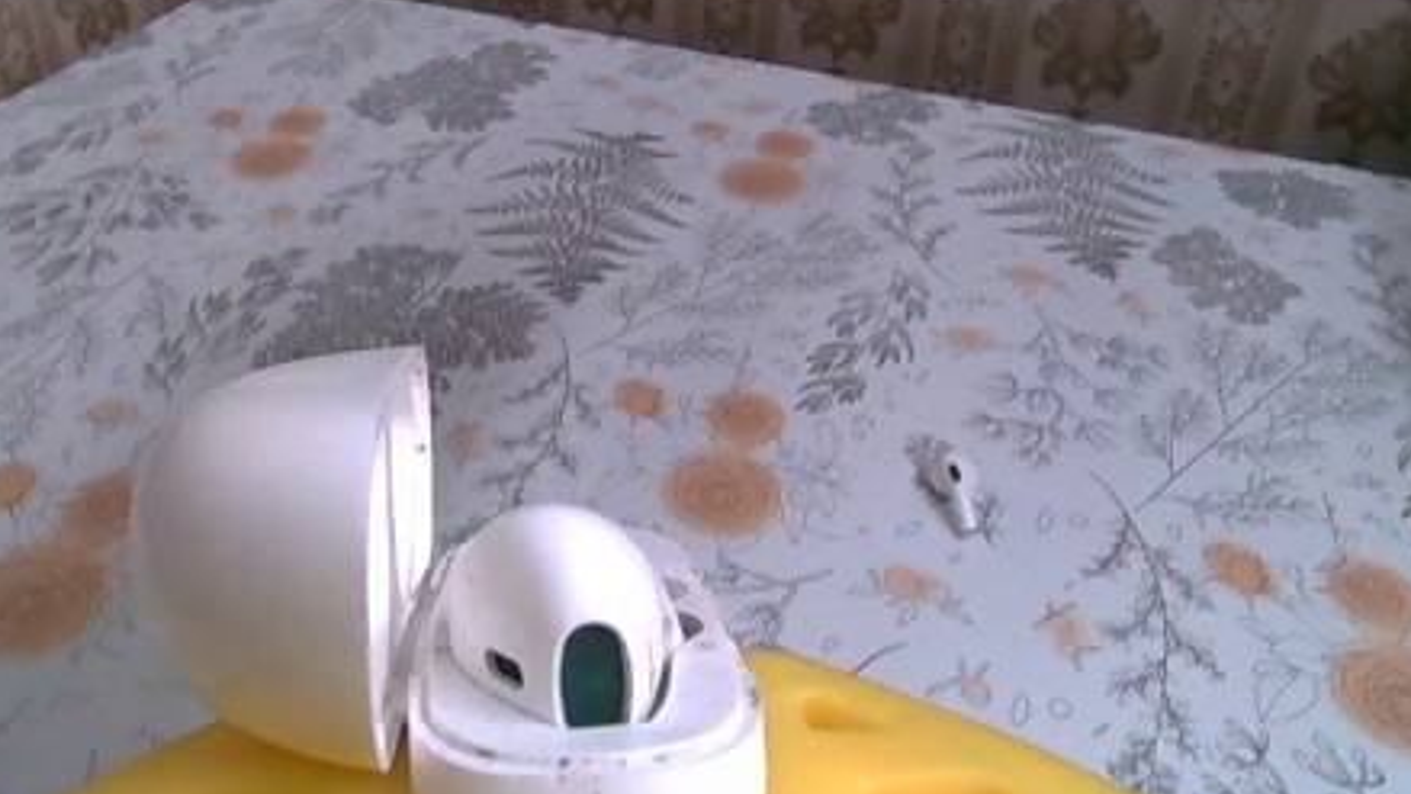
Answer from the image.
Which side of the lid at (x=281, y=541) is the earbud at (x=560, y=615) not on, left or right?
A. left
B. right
A. left
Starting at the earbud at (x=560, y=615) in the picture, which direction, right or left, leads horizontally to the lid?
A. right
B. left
B. left
